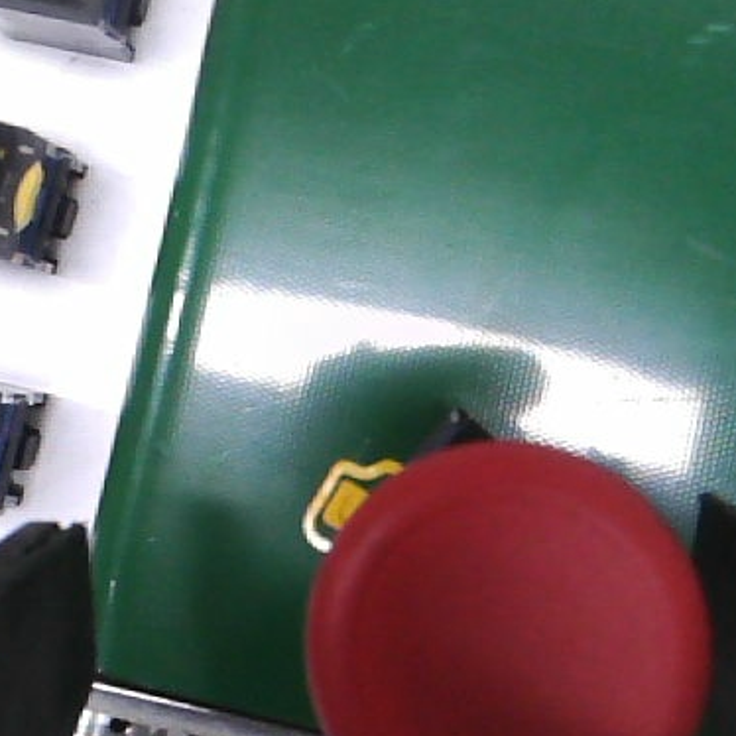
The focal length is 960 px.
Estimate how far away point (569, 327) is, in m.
0.17
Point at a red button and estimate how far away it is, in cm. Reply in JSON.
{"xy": [512, 632], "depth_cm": 9.6}
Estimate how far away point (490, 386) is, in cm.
16.6
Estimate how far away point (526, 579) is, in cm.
9.6
